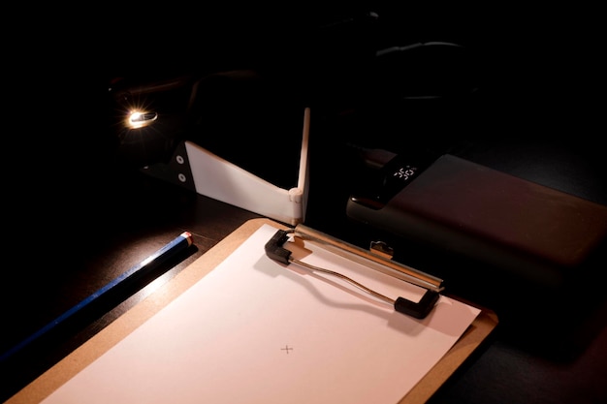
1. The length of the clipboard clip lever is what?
Around 0.103 m
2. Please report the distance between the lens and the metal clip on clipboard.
Around 0.504 m
